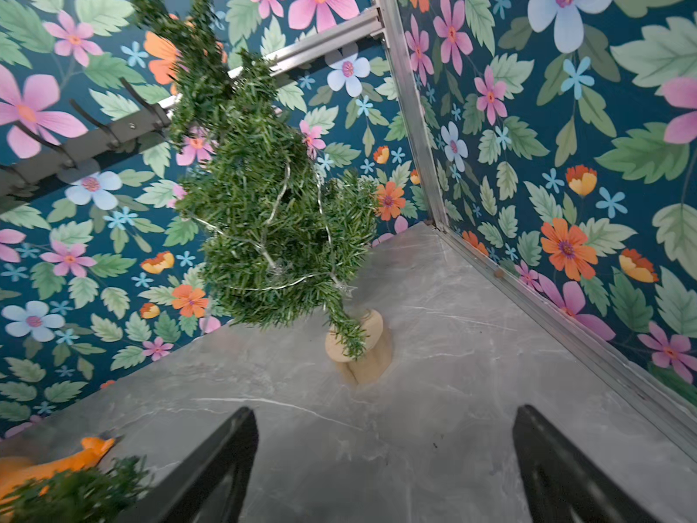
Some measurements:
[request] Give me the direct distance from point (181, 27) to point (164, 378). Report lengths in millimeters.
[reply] About 622 millimeters
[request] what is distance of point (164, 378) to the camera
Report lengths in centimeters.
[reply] About 64.3 centimeters
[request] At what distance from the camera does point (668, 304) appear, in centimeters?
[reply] About 26.2 centimeters
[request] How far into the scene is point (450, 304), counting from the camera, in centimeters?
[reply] About 46.6 centimeters
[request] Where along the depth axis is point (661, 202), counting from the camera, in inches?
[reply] About 9.2 inches
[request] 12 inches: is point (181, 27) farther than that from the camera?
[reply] No
